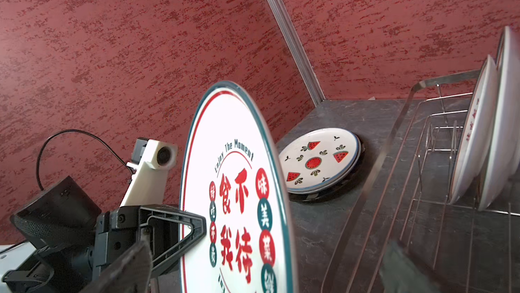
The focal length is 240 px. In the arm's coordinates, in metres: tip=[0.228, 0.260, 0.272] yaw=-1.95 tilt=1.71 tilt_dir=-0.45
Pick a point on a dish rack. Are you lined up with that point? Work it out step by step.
Dish rack: at (519, 255)
Spot straight below the gripper: (274, 275)
Gap right in the image ≈ 0.185 m
Gap up in the image ≈ 0.128 m
Image right, in the arm's axes = (cos(yaw), sin(yaw)) = (cos(-1.95), sin(-1.95)) = (-0.370, -0.929)
Image up, in the arm's axes = (-sin(yaw), cos(yaw)) = (0.929, -0.370)
Move = gap right × image right + gap up × image up = 0.185 × (-0.370, -0.929) + 0.128 × (0.929, -0.370) = (0.050, -0.219) m
Target = tip + move = (0.228, 0.260) + (0.050, -0.219) = (0.278, 0.041) m
Distance to move = √(0.050² + (-0.219)²) = 0.225 m
Lined up (within 0.02 m)? 0.225 ≥ 0.02, so no
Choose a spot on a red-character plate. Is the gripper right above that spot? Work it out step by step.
Red-character plate: at (238, 269)
Spot straight below the gripper: (274, 275)
Gap right in the image ≈ -0.043 m
Gap up in the image ≈ 0.048 m
Image right, in the arm's axes = (cos(yaw), sin(yaw)) = (cos(-1.95), sin(-1.95)) = (-0.370, -0.929)
Image up, in the arm's axes = (-sin(yaw), cos(yaw)) = (0.929, -0.370)
Move = gap right × image right + gap up × image up = -0.043 × (-0.370, -0.929) + 0.048 × (0.929, -0.370) = (0.061, 0.022) m
Target = tip + move = (0.228, 0.260) + (0.061, 0.022) = (0.289, 0.282) m
Distance to move = √(0.061² + 0.022²) = 0.065 m
Lined up (within 0.02 m)? 0.065 ≥ 0.02, so no
